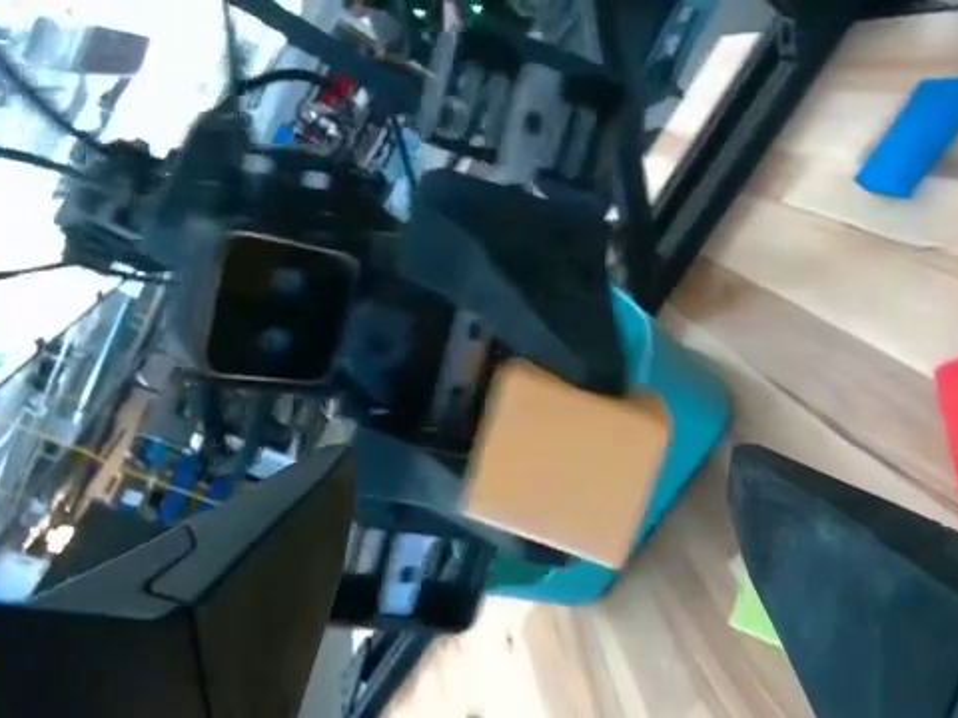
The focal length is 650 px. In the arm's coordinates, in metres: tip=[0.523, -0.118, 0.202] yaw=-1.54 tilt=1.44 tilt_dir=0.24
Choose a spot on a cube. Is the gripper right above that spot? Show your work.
Cube: pixel (567, 469)
Going straight down, the gripper lands at: (570, 487)
Gap right in the image ~ 0.001 m
Gap up in the image ~ 0.003 m
Image right, in the arm's axes = (cos(yaw), sin(yaw)) = (cos(-1.54), sin(-1.54)) = (0.031, -1.000)
Image up, in the arm's axes = (-sin(yaw), cos(yaw)) = (1.000, 0.031)
Move = gap right * image right + gap up * image up = 0.001 * (0.031, -1.000) + 0.003 * (1.000, 0.031) = (0.003, -0.001) m
Target = tip + move = (0.523, -0.118) + (0.003, -0.001) = (0.526, -0.119) m
Distance to move = sqrt(0.003**2 + (-0.001)**2) = 0.003 m
Lined up (within 0.02 m)? 0.003 < 0.02, so yes
